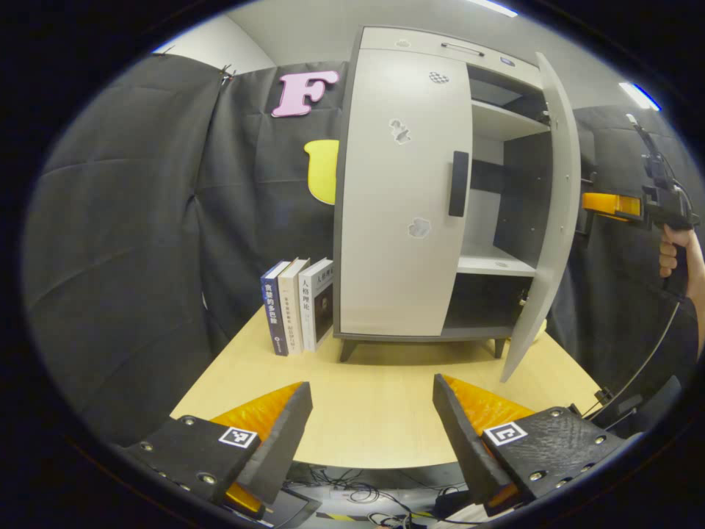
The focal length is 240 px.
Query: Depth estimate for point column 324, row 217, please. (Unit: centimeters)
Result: about 89.6 cm
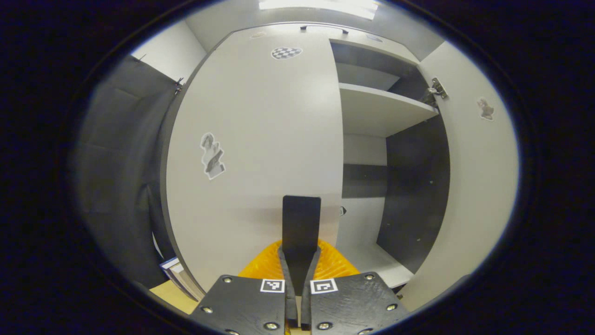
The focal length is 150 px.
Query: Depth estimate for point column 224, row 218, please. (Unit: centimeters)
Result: about 15.4 cm
